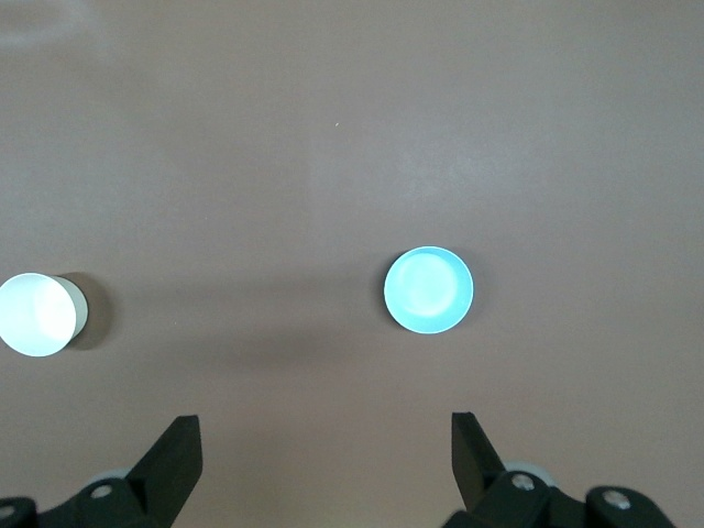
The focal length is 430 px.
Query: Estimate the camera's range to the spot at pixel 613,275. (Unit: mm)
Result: ~604 millimetres
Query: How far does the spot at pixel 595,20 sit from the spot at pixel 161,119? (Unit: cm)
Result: ~61.3 centimetres
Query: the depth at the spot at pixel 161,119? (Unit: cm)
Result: ~60.0 centimetres
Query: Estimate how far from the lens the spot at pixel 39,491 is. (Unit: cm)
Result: ~67.1 centimetres
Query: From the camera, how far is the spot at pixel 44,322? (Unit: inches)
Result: ~23.8 inches
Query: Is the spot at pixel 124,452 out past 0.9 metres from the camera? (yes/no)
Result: no
